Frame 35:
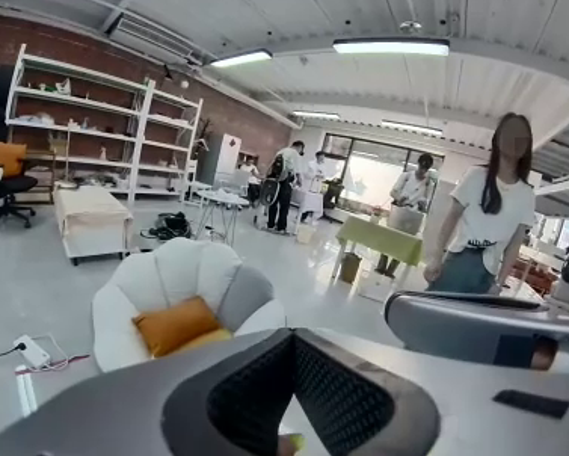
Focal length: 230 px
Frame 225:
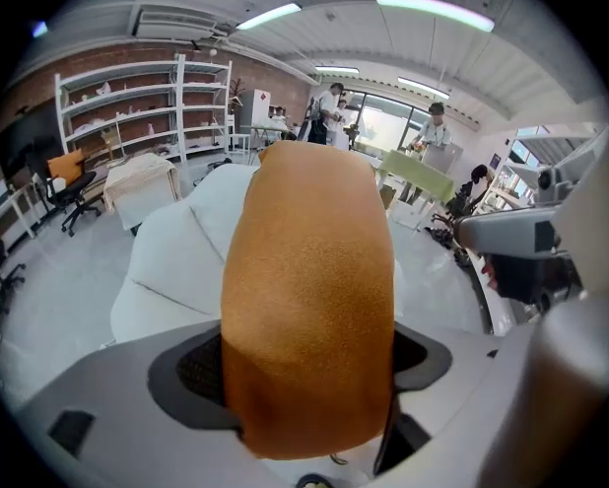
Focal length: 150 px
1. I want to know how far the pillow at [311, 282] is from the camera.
0.1 m
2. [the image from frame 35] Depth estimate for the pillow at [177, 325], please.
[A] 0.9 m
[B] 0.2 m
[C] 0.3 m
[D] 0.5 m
[A]
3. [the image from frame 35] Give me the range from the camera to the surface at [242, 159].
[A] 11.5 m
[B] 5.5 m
[B]
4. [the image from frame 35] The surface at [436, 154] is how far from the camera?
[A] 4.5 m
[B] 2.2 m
[A]
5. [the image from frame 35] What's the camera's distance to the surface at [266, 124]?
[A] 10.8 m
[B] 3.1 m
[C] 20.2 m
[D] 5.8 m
[D]
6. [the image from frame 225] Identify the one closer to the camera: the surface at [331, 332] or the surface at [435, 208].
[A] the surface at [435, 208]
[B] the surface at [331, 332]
[B]
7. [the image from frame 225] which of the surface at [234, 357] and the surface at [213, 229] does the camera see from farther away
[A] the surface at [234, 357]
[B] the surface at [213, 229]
[B]
